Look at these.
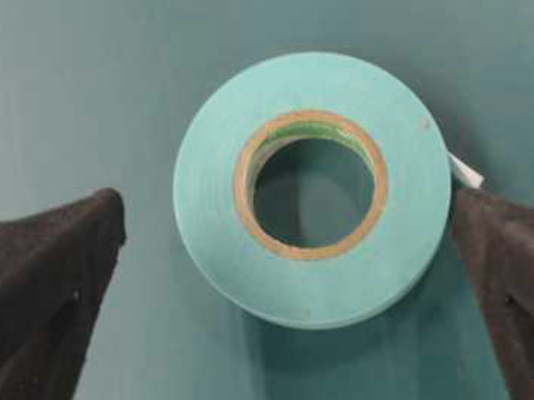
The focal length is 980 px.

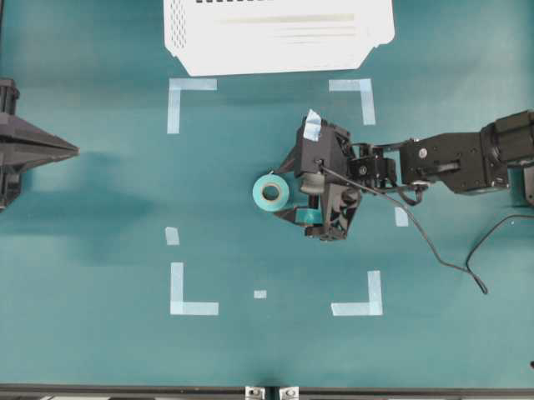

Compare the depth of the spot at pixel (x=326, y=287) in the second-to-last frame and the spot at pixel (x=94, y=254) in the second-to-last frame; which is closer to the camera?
the spot at pixel (x=94, y=254) in the second-to-last frame
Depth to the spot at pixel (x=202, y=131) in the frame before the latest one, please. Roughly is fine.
8 inches
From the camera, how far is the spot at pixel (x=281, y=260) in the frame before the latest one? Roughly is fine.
7 inches
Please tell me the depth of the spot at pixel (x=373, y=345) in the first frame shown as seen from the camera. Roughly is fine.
7 inches
